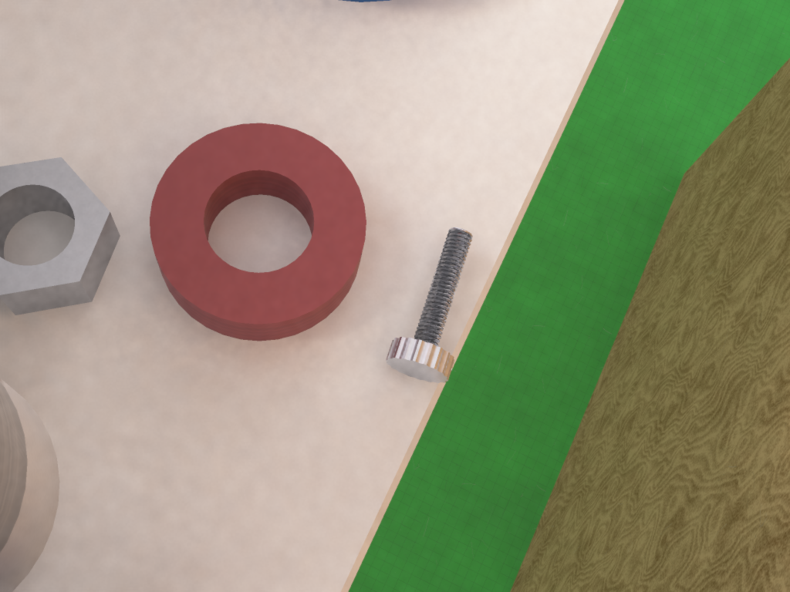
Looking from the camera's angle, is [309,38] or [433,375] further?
[309,38]

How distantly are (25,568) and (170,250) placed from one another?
3.75 inches

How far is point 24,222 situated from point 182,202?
52 mm

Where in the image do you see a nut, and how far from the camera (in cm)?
(84, 249), 29.6 cm

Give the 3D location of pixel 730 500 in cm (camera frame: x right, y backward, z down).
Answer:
(16.4, -51.1, 10.0)

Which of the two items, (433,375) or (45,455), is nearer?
(45,455)

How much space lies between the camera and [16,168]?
301 mm

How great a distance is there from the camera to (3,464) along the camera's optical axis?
9.28 inches

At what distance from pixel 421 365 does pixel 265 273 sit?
0.05 metres

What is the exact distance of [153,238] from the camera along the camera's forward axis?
300 millimetres

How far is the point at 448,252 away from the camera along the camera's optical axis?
315 mm

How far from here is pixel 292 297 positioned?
0.30 metres

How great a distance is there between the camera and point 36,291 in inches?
11.54

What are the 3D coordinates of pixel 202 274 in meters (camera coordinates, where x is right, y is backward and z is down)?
(-0.055, -0.298, -0.006)

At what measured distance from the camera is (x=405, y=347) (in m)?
0.30

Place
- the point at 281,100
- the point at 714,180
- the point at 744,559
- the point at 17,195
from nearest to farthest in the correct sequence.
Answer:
the point at 17,195, the point at 281,100, the point at 744,559, the point at 714,180

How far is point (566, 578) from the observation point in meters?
0.75

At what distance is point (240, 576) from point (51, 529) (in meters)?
0.05
